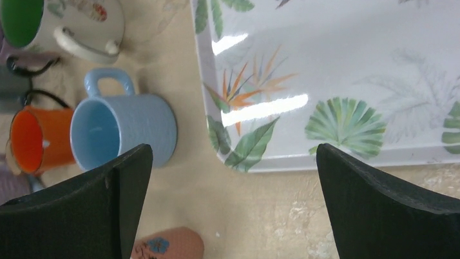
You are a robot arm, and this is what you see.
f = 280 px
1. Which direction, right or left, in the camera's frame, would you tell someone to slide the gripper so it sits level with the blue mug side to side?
left
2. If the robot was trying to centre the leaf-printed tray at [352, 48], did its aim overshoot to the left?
yes
